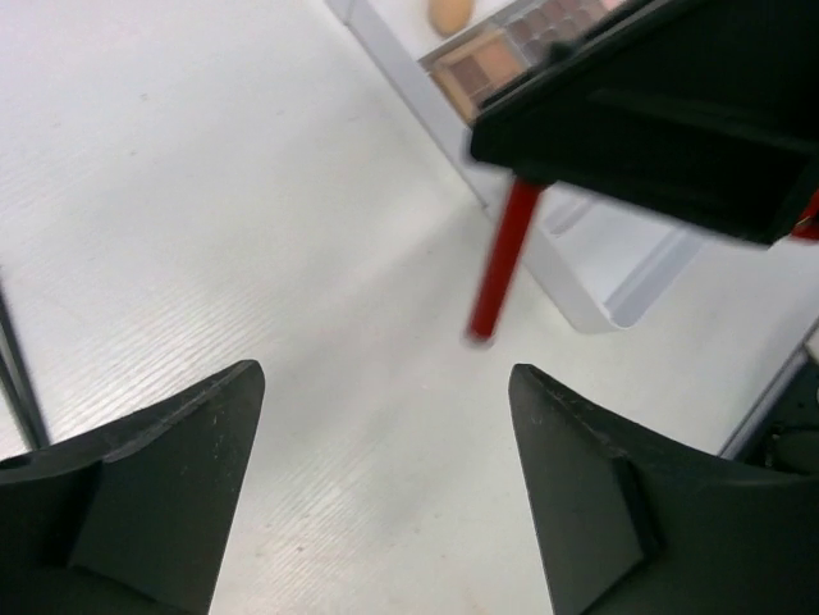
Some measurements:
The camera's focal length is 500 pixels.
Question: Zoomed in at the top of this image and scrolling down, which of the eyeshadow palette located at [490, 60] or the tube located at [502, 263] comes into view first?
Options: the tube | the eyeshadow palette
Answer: the eyeshadow palette

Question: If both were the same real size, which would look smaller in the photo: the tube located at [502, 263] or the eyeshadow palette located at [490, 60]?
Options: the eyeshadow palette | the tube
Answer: the eyeshadow palette

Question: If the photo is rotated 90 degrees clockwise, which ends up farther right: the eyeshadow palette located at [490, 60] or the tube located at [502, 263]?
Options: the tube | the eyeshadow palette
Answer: the eyeshadow palette

